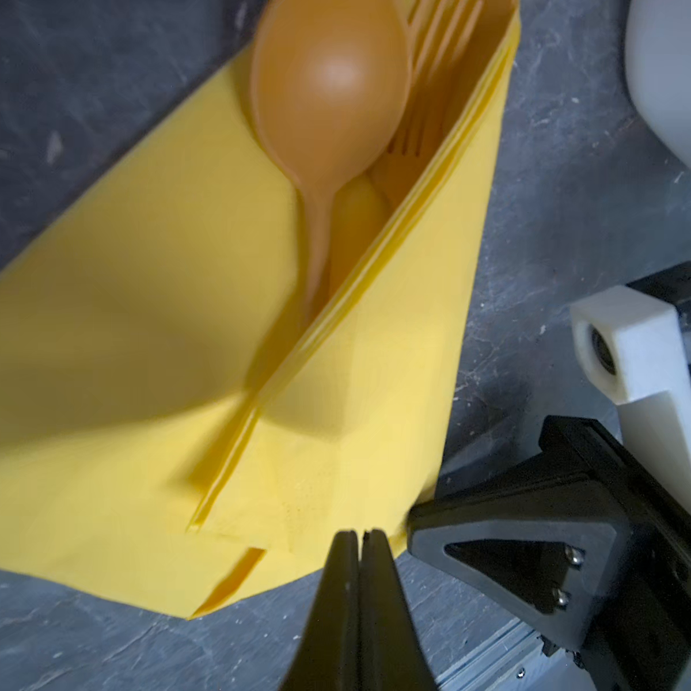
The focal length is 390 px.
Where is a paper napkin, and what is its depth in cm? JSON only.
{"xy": [97, 371], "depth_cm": 9.6}
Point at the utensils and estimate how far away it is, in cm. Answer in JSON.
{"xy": [330, 101], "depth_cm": 9.2}
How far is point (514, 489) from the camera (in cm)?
16.5
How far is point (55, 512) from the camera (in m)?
0.101
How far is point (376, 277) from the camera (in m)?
0.107
